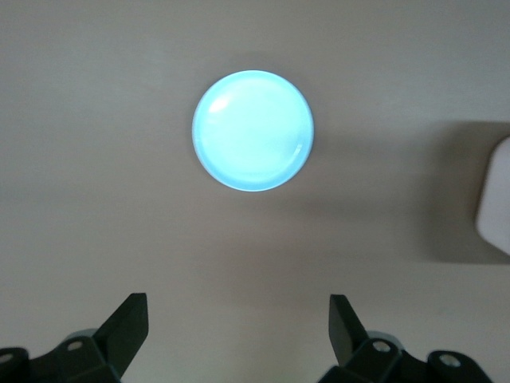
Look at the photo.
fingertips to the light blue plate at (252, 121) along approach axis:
13.4 inches
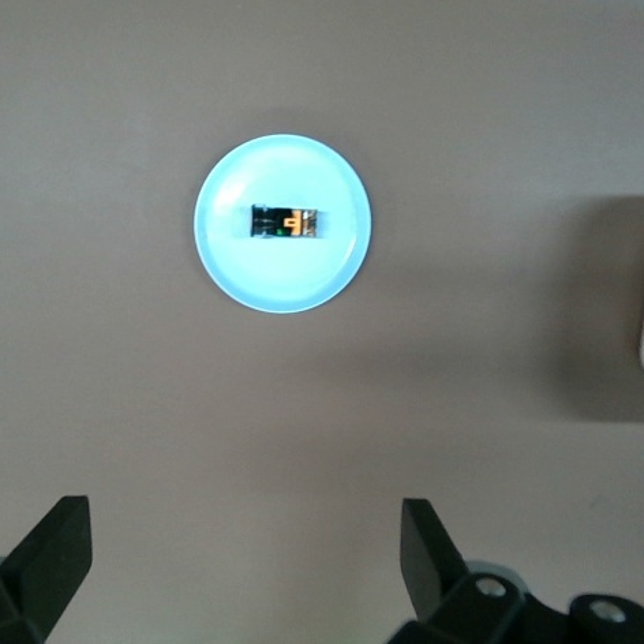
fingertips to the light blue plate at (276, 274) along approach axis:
16.8 inches
